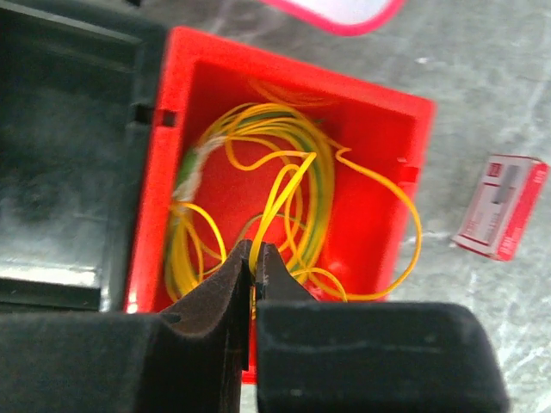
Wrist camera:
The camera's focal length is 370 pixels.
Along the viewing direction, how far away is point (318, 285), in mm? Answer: About 235 mm.
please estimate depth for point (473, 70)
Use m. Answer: I'd say 0.259 m.
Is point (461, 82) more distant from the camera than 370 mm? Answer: no
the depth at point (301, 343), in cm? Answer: 3.1 cm or so.
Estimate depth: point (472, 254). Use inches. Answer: About 11.3 in.
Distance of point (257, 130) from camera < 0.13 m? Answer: no
